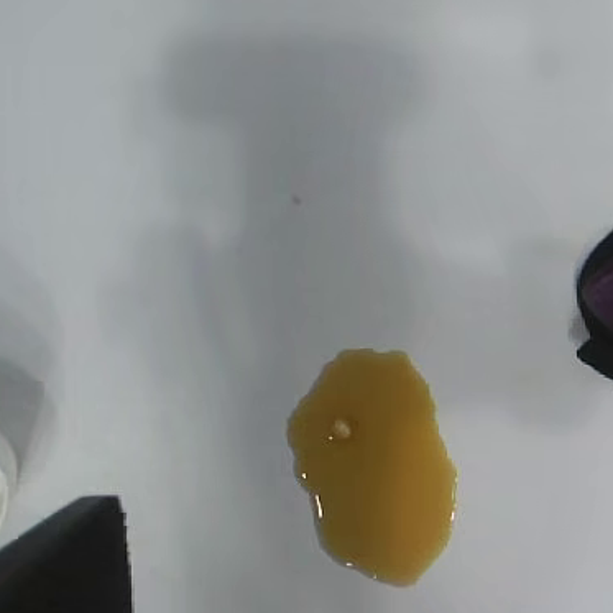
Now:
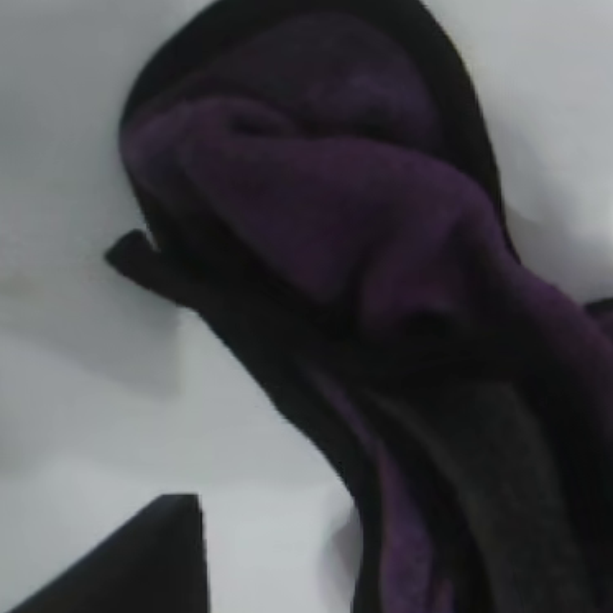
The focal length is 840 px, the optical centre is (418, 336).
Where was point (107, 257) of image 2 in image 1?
[578, 354]
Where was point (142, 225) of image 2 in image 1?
[592, 338]
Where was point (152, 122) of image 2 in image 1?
[601, 281]
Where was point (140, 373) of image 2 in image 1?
[588, 427]
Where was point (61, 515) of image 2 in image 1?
[542, 518]
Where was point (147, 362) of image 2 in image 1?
[591, 420]
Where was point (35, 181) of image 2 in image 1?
[529, 324]
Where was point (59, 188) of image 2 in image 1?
[542, 326]
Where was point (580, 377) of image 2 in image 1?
out of view
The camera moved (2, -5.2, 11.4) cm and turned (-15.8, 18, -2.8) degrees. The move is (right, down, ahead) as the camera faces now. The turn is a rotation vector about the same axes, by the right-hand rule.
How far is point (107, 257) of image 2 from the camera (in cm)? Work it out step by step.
Same point in image 1: (578, 354)
Lens distortion: small
Corrected for the turn = (578, 354) rotated by (15.8, -18, 2.8) degrees = (316, 118)
Shift in x = 316 - 107 = 209 px
Pixels from centre = 316 - 418 = -102 px
Depth = (focal length × move right - pixels from centre × move ahead) / shift = (840 × 2 - (-102) × 11.4) / 209 = (1680 - (-1162.8)) / 209 = 2842.8 / 209 = 13.6 cm
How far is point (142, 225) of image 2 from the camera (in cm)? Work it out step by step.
Same point in image 1: (592, 338)
Lens distortion: small
Corrected for the turn = (592, 338) rotated by (15.8, -18, 2.8) degrees = (331, 103)
Shift in x = 331 - 142 = 189 px
Pixels from centre = 331 - 418 = -87 px
Depth = (focal length × move right - pixels from centre × move ahead) / shift = (840 × 2 - (-87) × 11.4) / 189 = (1680 - (-991.8)) / 189 = 2671.8 / 189 = 14.1 cm
